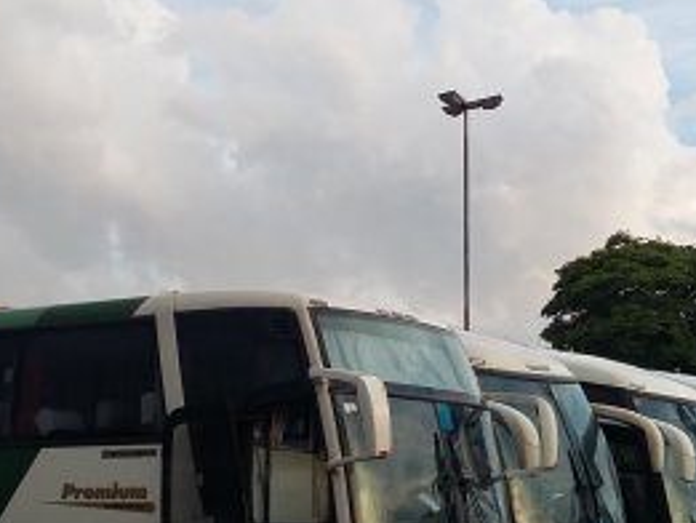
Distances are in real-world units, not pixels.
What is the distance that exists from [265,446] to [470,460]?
1.75 metres

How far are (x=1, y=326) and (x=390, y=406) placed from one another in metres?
3.81

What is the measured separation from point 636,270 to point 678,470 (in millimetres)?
34470

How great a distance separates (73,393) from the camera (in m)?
14.5

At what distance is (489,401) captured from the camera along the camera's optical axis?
49.1 feet

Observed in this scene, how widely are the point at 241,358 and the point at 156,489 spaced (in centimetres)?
128

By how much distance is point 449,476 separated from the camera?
13.6 m

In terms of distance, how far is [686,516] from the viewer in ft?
59.8

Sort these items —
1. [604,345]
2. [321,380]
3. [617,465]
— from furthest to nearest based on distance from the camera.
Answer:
[604,345] > [617,465] > [321,380]

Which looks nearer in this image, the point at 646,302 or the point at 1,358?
the point at 1,358

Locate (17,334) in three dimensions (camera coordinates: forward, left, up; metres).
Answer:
(15.03, 2.87, -0.64)

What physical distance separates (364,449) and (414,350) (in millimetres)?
1665

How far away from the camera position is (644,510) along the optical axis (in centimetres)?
1817

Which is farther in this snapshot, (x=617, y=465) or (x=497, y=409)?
(x=617, y=465)

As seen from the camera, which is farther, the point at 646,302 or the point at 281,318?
the point at 646,302

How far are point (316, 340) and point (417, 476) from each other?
4.31 ft

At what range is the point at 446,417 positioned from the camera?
13.9 metres

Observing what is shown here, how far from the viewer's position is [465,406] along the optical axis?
14222 mm

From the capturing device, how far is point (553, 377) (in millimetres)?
17403

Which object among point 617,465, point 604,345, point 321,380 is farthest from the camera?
point 604,345

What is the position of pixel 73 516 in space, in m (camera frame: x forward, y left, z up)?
(14.33, 2.28, -2.11)

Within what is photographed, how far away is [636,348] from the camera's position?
165 ft

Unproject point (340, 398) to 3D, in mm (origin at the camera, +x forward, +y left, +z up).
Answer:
(12986, 60, -1025)
